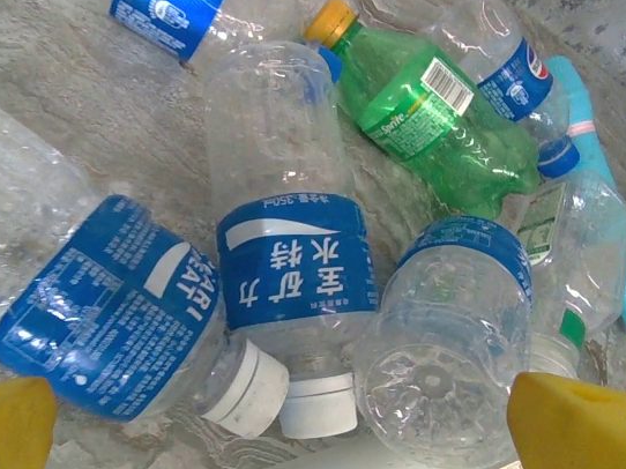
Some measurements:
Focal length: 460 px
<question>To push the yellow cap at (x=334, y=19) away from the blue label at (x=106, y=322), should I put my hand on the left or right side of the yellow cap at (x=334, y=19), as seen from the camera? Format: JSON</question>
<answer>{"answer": "left"}</answer>
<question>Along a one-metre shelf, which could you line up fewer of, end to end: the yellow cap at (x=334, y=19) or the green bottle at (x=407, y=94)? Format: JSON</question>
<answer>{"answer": "the green bottle"}</answer>
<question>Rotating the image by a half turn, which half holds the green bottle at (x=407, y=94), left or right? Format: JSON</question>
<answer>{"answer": "left"}</answer>
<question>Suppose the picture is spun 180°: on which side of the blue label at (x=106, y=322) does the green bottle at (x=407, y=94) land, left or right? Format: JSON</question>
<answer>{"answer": "left"}</answer>
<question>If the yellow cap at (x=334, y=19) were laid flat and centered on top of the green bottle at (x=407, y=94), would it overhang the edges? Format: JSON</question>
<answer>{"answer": "no"}</answer>
